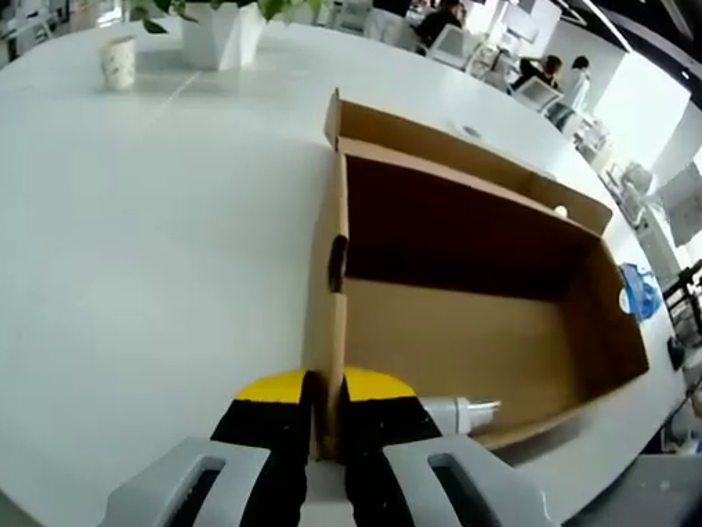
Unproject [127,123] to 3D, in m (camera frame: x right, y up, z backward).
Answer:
(-0.285, 0.176, -0.262)

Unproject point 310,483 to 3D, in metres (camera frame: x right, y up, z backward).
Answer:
(-0.021, -0.134, -0.139)

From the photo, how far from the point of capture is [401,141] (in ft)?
0.971

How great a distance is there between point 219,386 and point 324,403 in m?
0.094

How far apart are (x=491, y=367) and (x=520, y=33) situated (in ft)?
13.657

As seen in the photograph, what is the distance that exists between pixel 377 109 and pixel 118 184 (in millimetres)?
275

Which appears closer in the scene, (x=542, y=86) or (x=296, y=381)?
(x=296, y=381)

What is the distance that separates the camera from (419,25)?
2055 mm

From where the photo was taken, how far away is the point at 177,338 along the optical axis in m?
0.162

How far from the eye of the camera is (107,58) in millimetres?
232

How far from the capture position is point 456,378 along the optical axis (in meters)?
0.192

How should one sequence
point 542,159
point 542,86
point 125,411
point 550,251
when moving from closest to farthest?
point 125,411 < point 550,251 < point 542,159 < point 542,86

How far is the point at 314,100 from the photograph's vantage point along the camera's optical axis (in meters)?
0.388

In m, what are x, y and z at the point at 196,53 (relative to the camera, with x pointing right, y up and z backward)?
(-0.253, 0.350, -0.345)

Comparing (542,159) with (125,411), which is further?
(542,159)

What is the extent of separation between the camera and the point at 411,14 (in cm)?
195.8

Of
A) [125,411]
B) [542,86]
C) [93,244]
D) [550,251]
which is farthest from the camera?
[542,86]

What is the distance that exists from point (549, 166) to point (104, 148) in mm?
837

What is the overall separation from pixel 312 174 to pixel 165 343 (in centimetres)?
20.9

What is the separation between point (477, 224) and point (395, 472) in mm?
185

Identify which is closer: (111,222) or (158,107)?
(111,222)

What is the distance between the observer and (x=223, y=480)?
49mm

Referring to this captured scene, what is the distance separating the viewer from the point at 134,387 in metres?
0.134
